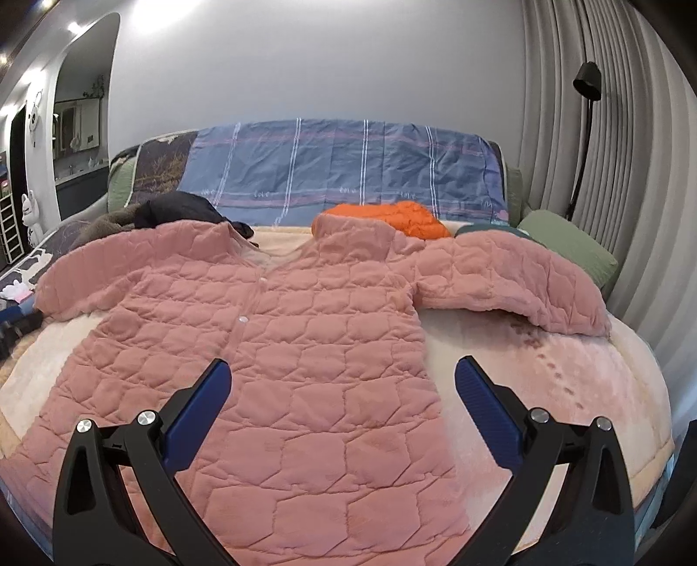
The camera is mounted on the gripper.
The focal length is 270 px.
**Question:** What's the depth to the surface at column 481, row 220?
(A) 102.7 centimetres
(B) 223.5 centimetres
**Answer:** (A) 102.7 centimetres

**Question:** Can you tell me whether the surface at column 155, row 187 or the surface at column 342, row 337 is closer to the camera?
(A) the surface at column 342, row 337
(B) the surface at column 155, row 187
**Answer:** (A) the surface at column 342, row 337

**Question:** Is the surface at column 256, row 193 nearer to the point the photo was taken from than the surface at column 119, row 278?
(A) Yes
(B) No
**Answer:** (B) No

**Question:** Would you say the surface at column 305, row 96 sits under 90 centimetres away from the camera?
(A) No
(B) Yes
**Answer:** (A) No

**Question:** Is the surface at column 548, row 244 out past 30 centimetres from the camera?
(A) Yes
(B) No
**Answer:** (A) Yes

**Question:** What's the as-the-crow-flies distance from the surface at column 342, row 337 to the surface at column 256, row 193?
(A) 56.9 centimetres
(B) 96.1 centimetres
**Answer:** (B) 96.1 centimetres

**Question:** distance from the surface at column 548, row 244 to the surface at column 119, row 278?
(A) 131.0 centimetres
(B) 214.7 centimetres
**Answer:** (A) 131.0 centimetres

